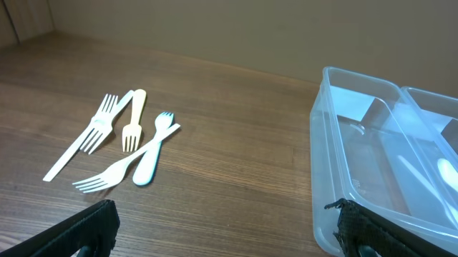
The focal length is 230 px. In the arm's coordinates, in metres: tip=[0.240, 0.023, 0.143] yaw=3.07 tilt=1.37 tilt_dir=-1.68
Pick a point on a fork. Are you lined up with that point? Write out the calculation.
Fork: at (109, 178)
Where the gripper would land if it went straight down: below the picture
Gap right in the picture ≈ -0.122 m
Gap up in the picture ≈ 0.129 m
Picture right, in the arm's axes = (cos(yaw), sin(yaw)) = (cos(3.07), sin(3.07)) = (-0.997, 0.072)
Picture up, in the arm's axes = (-sin(yaw), cos(yaw)) = (-0.072, -0.997)
Move = gap right · picture right + gap up · picture up = -0.122 · (-0.997, 0.072) + 0.129 · (-0.072, -0.997) = (0.112, -0.137) m
New position = tip + move = (0.240, 0.023) + (0.112, -0.137) = (0.352, -0.114) m
Length of the move = √(0.112² + (-0.137)²) = 0.177 m
Lined up (within 0.02 m)? 0.177 ≥ 0.02, so no
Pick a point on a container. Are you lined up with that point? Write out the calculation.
Container: at (379, 149)
Where the gripper would land if it went straight down: below the picture
Gap right in the picture ≈ 0.298 m
Gap up in the picture ≈ 0.250 m
Picture right, in the arm's axes = (cos(yaw), sin(yaw)) = (cos(3.07), sin(3.07)) = (-0.997, 0.072)
Picture up, in the arm's axes = (-sin(yaw), cos(yaw)) = (-0.072, -0.997)
Move = gap right · picture right + gap up · picture up = 0.298 · (-0.997, 0.072) + 0.250 · (-0.072, -0.997) = (-0.315, -0.228) m
New position = tip + move = (0.240, 0.023) + (-0.315, -0.228) = (-0.075, -0.205) m
Length of the move = √((-0.315)² + (-0.228)²) = 0.389 m
Lined up (within 0.02 m)? 0.389 ≥ 0.02, so no
